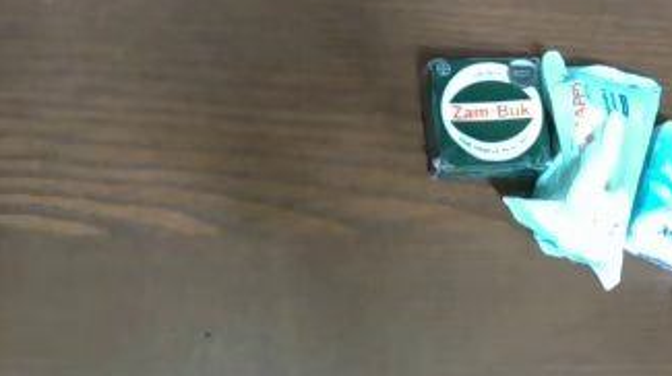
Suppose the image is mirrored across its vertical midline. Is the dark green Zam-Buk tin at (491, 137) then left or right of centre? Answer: Left
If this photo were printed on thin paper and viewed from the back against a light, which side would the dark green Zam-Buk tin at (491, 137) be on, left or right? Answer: Left
